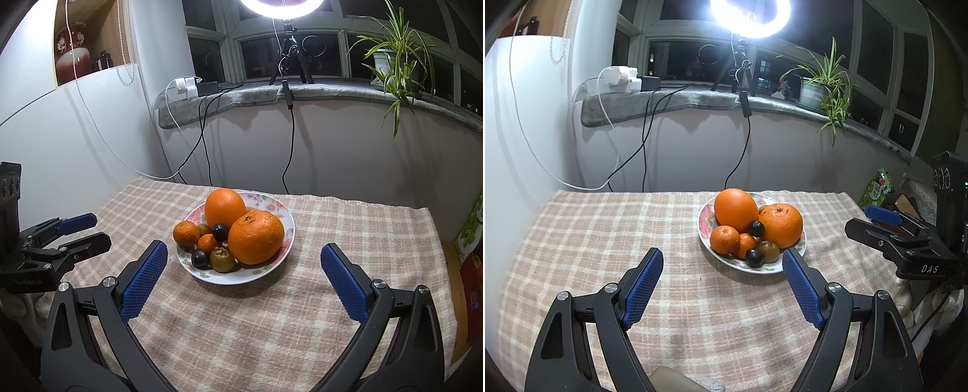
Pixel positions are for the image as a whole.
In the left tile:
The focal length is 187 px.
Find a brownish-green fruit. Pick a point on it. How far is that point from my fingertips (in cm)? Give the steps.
Where the fingertips would meet: pixel (244, 241), depth ≈ 12.9 cm
Brownish-green fruit: pixel (222, 259), depth ≈ 22.3 cm
Ahead = object depth − fingertip depth = 22.3 − 12.9 = 9.4 cm
Right of the fingertips ≈ -2.7 cm
Down from the fingertips ≈ 5.0 cm
Straight-line distance = √(ahead² + right² + down²) = √(9.4² + (-2.7)² + 5.0²) = 11.0 cm
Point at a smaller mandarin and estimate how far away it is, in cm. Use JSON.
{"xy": [207, 242], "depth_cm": 24.7}
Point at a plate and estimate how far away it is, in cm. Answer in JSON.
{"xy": [287, 217], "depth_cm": 27.4}
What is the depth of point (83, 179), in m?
0.390
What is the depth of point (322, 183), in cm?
48.8
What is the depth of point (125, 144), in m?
0.517
